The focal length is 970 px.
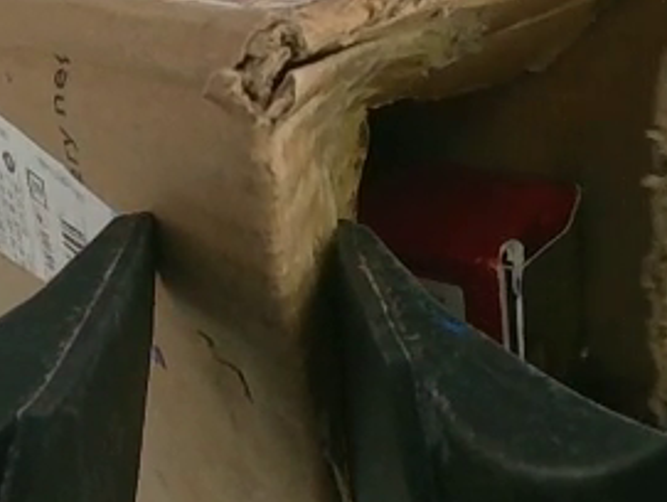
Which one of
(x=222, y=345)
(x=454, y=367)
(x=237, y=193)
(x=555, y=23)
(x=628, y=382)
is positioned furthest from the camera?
(x=628, y=382)

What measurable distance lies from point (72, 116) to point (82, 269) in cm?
4.0

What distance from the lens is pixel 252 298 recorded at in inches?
4.98

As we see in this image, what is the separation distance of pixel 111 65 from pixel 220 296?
36mm

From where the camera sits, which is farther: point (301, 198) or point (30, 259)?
point (30, 259)

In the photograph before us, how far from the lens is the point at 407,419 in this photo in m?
0.089

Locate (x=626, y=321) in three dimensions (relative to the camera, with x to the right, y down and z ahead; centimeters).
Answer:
(5.2, 1.2, 18.0)

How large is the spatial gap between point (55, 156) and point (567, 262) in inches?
3.81

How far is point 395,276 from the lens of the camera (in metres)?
0.121

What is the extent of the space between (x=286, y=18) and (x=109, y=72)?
3.4 cm

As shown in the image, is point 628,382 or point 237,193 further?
point 628,382

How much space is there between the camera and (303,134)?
4.63 inches

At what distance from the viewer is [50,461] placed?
3.16 inches

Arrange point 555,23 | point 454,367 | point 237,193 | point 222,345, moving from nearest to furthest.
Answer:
point 454,367
point 237,193
point 222,345
point 555,23

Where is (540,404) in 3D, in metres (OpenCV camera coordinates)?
(0.017, 0.013, 0.084)

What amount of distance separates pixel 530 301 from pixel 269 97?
92 millimetres

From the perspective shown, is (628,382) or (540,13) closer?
(540,13)

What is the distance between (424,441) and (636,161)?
102 mm

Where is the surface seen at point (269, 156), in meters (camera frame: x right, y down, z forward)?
(-0.008, -0.011, 0.113)

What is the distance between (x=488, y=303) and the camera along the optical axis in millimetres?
186

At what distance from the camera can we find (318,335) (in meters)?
0.129

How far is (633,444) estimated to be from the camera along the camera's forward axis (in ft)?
0.246

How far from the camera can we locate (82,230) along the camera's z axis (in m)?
0.165
